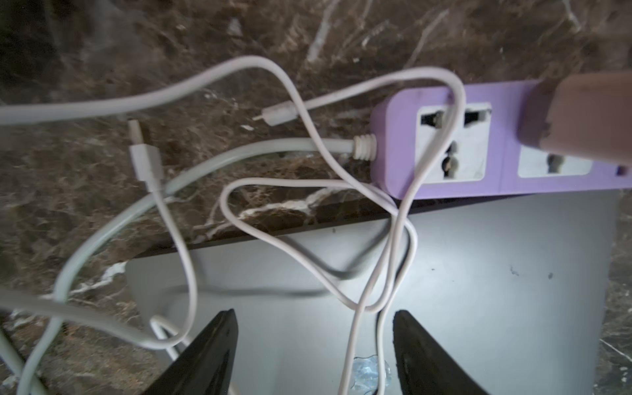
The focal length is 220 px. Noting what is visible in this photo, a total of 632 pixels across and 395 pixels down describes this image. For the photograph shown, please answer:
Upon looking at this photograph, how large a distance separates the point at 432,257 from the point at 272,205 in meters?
0.104

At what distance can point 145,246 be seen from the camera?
154 millimetres

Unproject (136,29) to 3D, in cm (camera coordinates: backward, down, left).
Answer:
(-12.5, -9.0, 10.0)

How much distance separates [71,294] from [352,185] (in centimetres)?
21.9

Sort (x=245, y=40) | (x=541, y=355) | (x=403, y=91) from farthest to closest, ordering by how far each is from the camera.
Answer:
(x=541, y=355), (x=245, y=40), (x=403, y=91)

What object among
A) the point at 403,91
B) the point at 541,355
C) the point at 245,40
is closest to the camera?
the point at 403,91

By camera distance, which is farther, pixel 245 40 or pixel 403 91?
pixel 245 40

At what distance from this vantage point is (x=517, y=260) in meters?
0.133

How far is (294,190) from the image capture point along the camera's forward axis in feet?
0.469

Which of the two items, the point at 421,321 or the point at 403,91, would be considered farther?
the point at 421,321

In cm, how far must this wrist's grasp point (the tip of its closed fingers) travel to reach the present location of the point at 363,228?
5.8

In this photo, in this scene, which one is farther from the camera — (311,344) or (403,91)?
(311,344)

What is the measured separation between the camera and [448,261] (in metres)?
0.135

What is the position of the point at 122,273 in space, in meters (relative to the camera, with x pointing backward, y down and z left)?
(-0.159, 0.051, 0.137)

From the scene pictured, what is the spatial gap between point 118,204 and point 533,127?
9.22 inches

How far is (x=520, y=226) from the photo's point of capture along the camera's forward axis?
12.9cm

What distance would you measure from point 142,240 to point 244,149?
9.7 cm

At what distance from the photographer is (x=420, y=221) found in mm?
131

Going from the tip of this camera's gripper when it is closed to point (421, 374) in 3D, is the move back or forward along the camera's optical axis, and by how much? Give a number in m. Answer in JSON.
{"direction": "back", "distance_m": 0.023}

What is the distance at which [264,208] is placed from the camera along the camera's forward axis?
146 millimetres

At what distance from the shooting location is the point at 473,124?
0.337 feet

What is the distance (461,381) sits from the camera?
0.195 feet

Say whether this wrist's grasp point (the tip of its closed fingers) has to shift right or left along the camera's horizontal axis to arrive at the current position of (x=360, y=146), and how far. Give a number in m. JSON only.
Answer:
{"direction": "right", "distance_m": 0.026}

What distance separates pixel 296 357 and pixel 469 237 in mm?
135

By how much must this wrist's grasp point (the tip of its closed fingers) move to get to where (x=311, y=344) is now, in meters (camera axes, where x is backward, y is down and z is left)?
(-0.056, 0.044, 0.001)

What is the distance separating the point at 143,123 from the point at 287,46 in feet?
0.324

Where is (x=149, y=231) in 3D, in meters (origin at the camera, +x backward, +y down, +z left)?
(-0.152, 0.022, 0.112)
